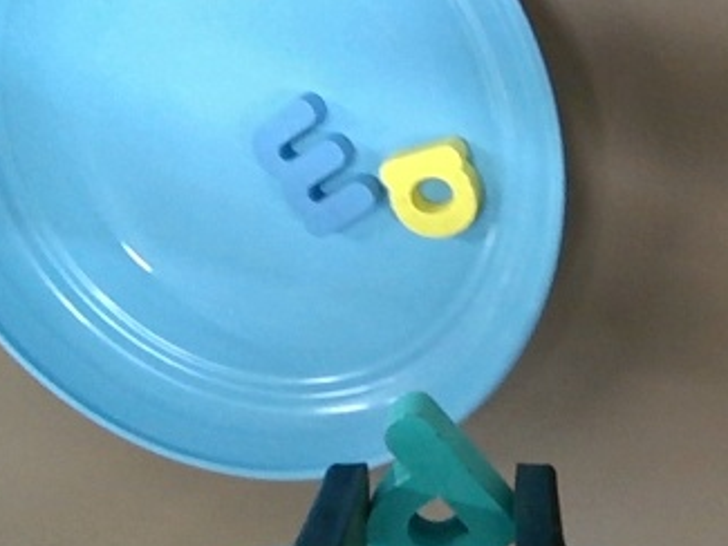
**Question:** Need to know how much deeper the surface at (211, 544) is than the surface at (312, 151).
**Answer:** 97 millimetres.

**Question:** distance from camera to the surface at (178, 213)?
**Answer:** 273 millimetres.

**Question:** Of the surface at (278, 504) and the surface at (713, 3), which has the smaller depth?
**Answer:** The surface at (713, 3).

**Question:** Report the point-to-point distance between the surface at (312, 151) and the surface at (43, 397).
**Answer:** 156 millimetres.

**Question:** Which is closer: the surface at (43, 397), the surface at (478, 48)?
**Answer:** The surface at (478, 48).

